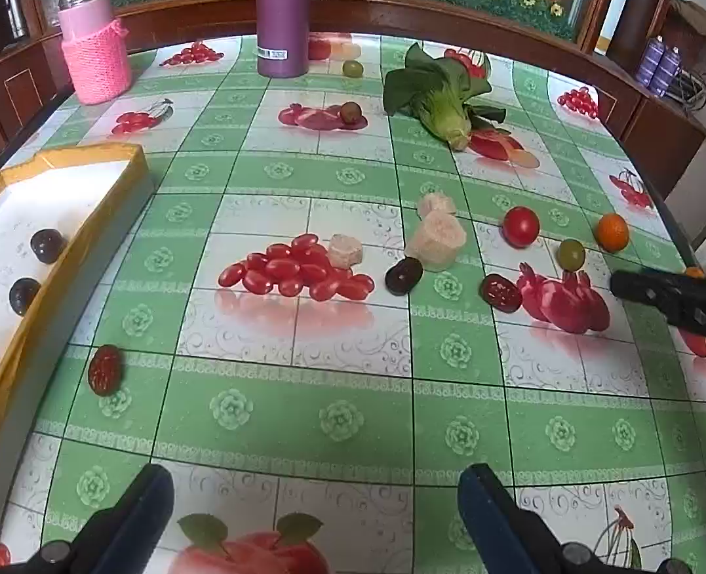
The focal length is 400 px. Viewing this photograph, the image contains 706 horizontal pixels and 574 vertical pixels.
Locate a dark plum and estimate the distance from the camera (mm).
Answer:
(404,275), 244 mm

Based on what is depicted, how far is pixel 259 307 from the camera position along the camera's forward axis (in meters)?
0.234

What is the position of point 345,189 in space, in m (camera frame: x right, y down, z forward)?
(-0.005, -0.077, 0.312)

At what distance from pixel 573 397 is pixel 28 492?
1.091 ft

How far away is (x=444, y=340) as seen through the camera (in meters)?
0.237

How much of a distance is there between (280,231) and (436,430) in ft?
0.543

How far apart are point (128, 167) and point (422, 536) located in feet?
0.955

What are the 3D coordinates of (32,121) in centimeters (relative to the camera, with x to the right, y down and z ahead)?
(-40.6, -24.6, 37.5)

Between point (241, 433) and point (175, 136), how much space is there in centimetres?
29.9

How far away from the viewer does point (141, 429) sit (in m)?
0.180

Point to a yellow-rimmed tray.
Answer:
(19, 327)

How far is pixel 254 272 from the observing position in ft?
0.817

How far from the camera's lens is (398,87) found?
36.7cm

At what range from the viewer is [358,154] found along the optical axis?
346 mm

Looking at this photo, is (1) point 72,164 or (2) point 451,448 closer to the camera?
(2) point 451,448

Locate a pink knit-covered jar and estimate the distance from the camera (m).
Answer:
(94, 48), 0.342 m

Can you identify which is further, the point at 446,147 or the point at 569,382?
the point at 446,147

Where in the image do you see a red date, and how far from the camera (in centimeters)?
(104, 369), 18.5 centimeters

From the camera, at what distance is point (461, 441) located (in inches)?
7.84

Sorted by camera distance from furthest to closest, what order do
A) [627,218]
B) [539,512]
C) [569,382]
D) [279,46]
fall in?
1. [279,46]
2. [627,218]
3. [569,382]
4. [539,512]

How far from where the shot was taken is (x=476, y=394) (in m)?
0.218
